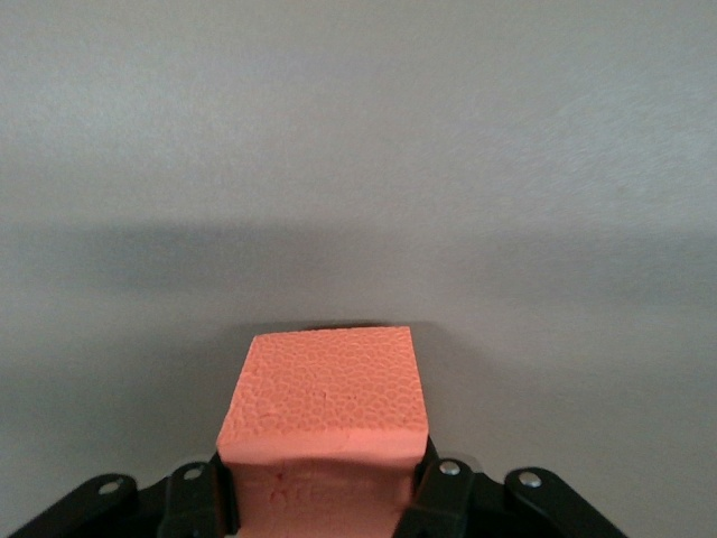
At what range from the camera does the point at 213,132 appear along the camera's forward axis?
177 millimetres

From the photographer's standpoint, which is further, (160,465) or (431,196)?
(160,465)

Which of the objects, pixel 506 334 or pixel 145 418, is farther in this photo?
pixel 145 418

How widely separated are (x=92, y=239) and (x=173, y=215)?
4.0 centimetres

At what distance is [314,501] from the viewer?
4.50 inches

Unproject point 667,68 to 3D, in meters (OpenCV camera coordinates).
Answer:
(0.111, -0.073, 0.156)

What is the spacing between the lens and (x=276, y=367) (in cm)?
14.2

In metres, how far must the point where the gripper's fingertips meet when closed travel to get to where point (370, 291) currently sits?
0.056

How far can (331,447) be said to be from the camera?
0.112 m

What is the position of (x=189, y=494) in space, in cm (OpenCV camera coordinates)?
(-4.2, 5.4, 10.5)

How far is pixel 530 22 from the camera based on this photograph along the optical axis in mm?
159

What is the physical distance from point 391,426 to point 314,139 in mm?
114

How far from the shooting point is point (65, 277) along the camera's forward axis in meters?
0.194

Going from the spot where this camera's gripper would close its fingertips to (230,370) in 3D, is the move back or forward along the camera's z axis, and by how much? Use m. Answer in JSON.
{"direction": "forward", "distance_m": 0.030}

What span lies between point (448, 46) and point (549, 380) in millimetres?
139

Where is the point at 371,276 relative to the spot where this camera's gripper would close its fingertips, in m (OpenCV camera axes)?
(0.015, -0.057, 0.016)

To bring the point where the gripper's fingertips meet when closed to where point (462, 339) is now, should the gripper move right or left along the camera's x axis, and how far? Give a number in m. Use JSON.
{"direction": "right", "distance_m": 0.053}

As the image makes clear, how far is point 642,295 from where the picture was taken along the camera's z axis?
0.558ft

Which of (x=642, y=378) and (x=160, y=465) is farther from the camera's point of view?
(x=160, y=465)

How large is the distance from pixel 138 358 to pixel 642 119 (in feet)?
0.759

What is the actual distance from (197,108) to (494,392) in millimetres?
171

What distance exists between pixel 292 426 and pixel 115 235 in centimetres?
12.9

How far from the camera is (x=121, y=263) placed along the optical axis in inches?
7.50

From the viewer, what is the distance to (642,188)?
164 millimetres

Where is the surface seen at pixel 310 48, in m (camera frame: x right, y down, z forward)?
(-0.020, -0.087, 0.168)
